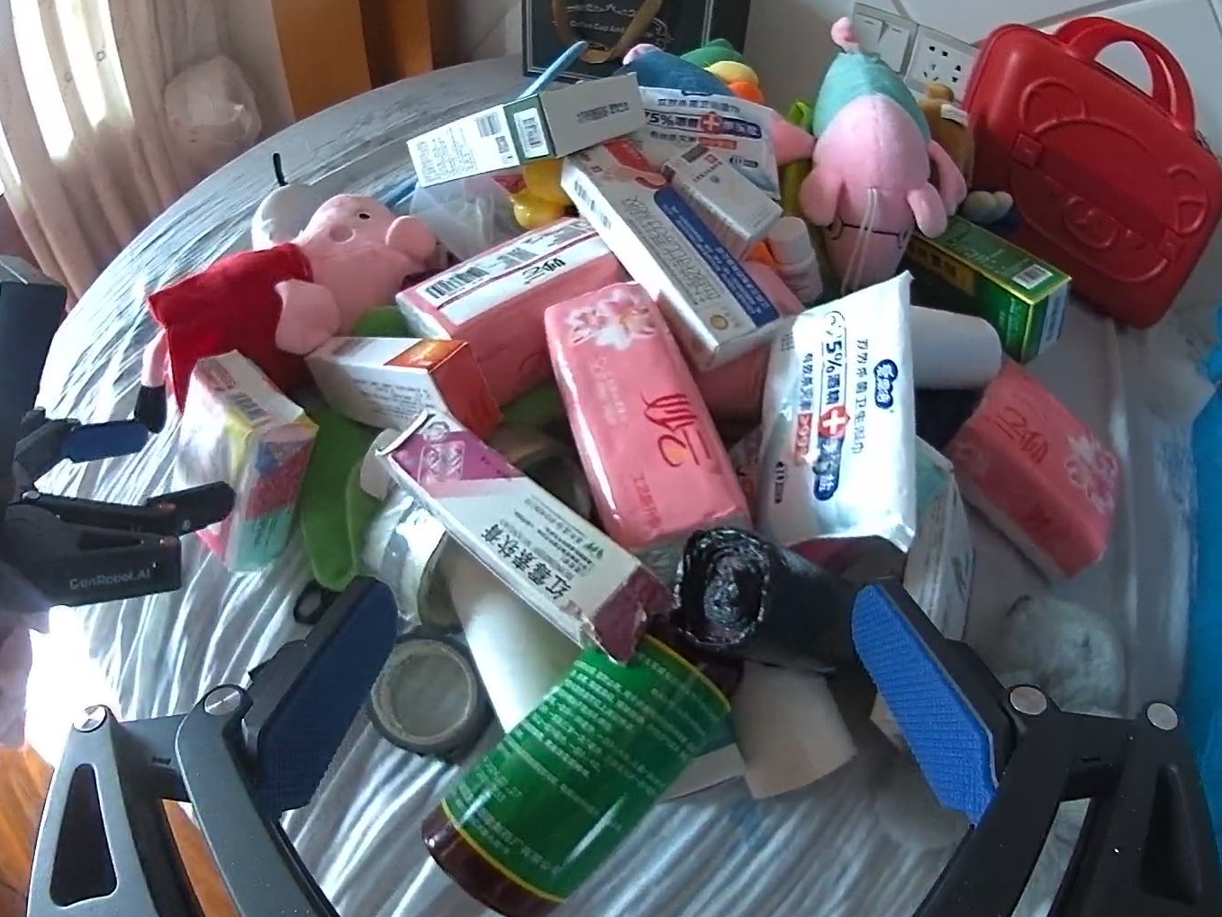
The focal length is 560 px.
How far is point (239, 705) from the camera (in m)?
0.061
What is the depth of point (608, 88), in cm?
25.4
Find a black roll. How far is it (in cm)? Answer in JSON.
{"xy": [744, 596], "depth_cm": 13.6}
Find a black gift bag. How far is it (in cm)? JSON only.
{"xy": [637, 14], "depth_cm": 51.4}
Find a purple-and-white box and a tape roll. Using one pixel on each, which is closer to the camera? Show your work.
Purple-and-white box: at (511, 525), depth ≈ 16.9 cm
Tape roll: at (425, 704), depth ≈ 20.7 cm
Comparison: 16.9 < 20.7
Answer: purple-and-white box
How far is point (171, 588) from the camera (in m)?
0.144
